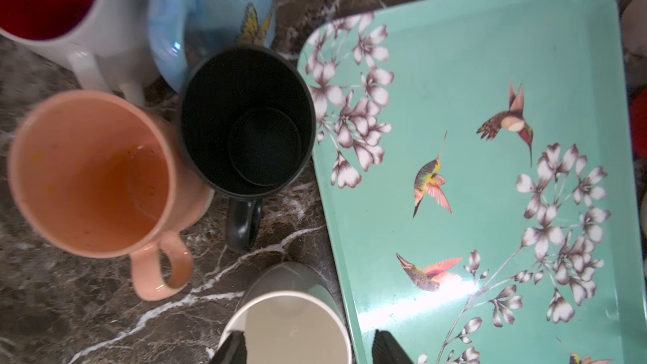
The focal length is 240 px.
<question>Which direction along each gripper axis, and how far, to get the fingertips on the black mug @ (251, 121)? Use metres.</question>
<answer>left by 0.053 metres / up by 0.053 metres / forward by 0.169 metres</answer>
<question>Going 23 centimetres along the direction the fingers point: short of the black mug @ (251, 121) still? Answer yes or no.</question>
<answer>no</answer>
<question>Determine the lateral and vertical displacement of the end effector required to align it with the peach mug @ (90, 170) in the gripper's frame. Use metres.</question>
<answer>left by 0.162 metres / up by 0.030 metres</answer>
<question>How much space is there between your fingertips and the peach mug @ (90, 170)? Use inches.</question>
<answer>7.8 inches</answer>
